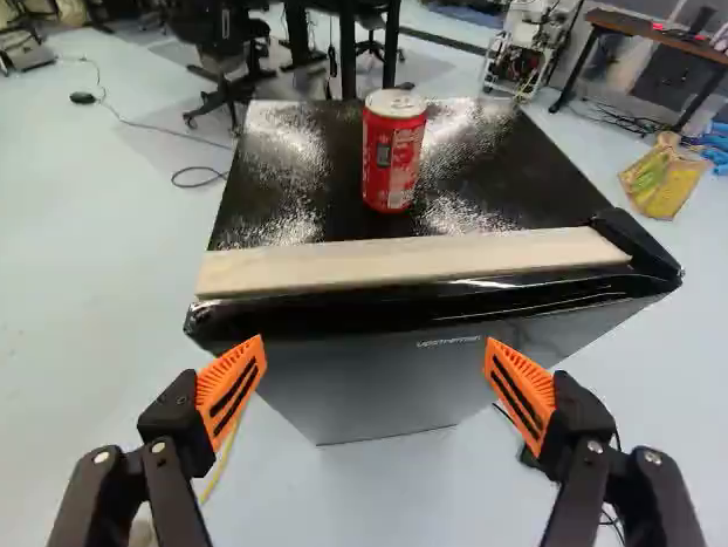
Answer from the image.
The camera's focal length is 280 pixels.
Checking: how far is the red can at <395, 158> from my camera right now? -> It's about 261 mm away.
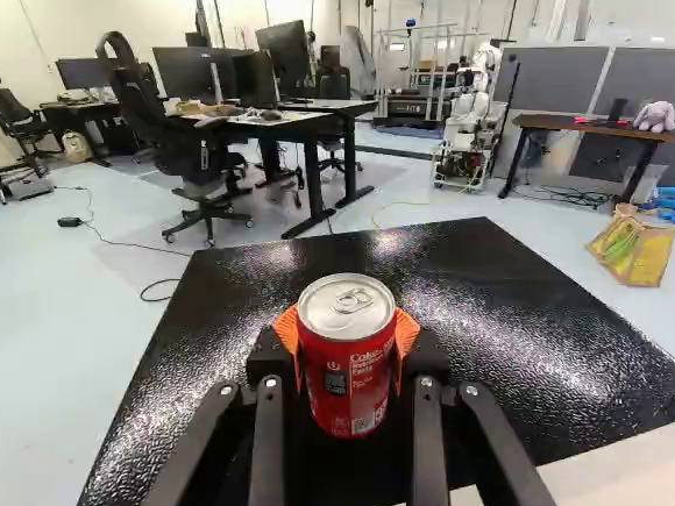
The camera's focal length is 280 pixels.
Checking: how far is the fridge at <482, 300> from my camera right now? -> It's about 305 mm away.
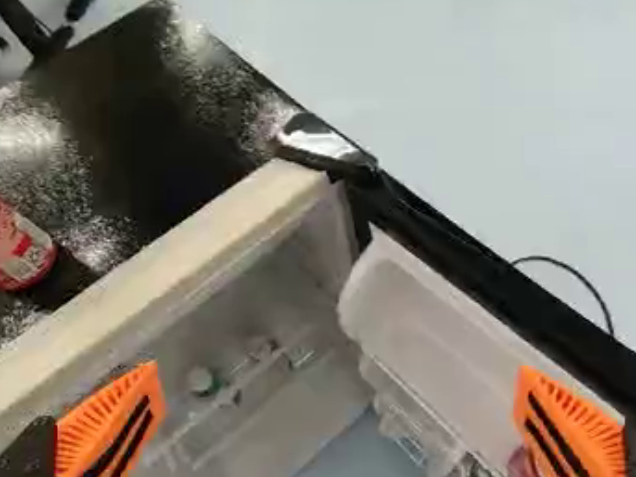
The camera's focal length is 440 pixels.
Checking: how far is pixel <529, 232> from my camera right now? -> It's about 1207 mm away.
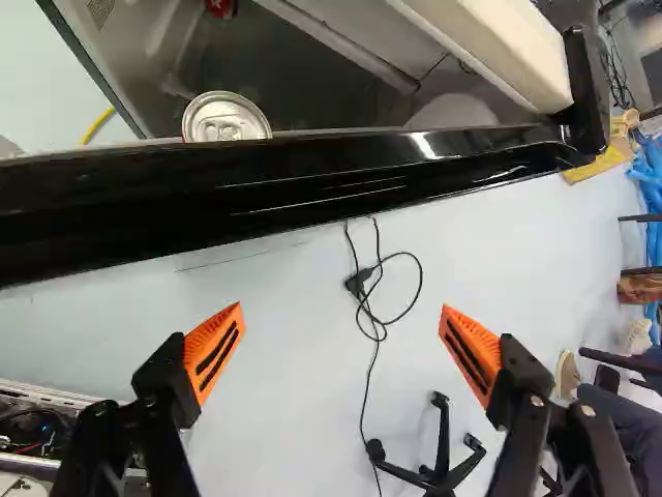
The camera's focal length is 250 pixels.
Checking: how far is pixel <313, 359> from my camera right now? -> It's about 933 mm away.
